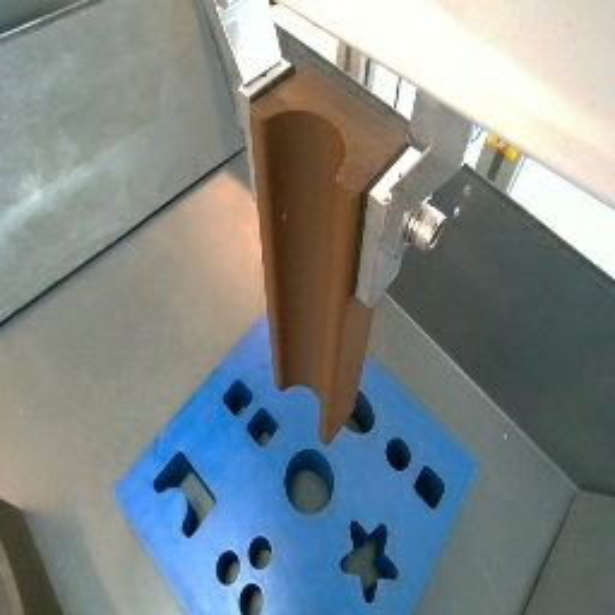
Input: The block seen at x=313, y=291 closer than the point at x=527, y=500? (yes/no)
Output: yes
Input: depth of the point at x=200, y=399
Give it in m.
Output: about 0.36 m
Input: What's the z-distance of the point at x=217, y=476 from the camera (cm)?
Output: about 33 cm
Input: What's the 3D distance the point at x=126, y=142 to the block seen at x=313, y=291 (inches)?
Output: about 17 in
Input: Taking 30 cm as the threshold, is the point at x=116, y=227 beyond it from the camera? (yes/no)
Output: yes
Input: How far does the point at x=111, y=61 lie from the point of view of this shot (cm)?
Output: about 47 cm
